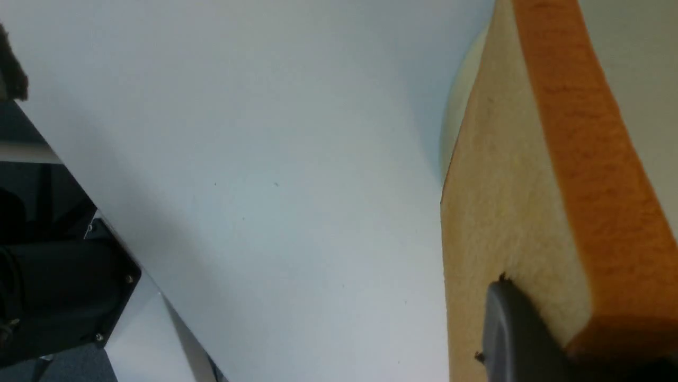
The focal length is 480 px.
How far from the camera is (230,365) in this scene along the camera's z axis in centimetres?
37.8

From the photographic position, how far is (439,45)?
28.7cm

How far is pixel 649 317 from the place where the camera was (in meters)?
0.074

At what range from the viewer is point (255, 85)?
1.185ft

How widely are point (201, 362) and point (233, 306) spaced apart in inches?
2.83

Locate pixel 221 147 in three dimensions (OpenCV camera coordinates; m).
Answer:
(-0.101, -0.042, 0.380)

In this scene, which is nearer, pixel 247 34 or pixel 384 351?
pixel 384 351

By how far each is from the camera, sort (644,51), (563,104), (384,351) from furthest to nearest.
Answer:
1. (384,351)
2. (644,51)
3. (563,104)

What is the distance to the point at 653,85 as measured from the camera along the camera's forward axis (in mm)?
228

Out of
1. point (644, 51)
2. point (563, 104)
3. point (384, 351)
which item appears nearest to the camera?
point (563, 104)

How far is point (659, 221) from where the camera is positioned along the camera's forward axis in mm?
83

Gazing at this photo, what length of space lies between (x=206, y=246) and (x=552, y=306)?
1.110 feet

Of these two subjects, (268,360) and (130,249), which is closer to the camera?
(268,360)

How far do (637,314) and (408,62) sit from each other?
0.246 meters

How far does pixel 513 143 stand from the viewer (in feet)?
0.404

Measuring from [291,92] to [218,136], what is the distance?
0.077m

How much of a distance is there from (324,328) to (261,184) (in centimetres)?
11.5

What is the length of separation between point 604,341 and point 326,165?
26.2 cm

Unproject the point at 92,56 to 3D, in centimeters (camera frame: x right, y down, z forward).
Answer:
(-24.9, -13.9, 46.9)

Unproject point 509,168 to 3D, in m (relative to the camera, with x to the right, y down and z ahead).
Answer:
(0.042, -0.008, 0.125)

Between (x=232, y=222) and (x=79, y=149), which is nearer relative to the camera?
(x=232, y=222)

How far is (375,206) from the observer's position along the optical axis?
1.014 ft

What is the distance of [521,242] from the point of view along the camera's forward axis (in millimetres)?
110
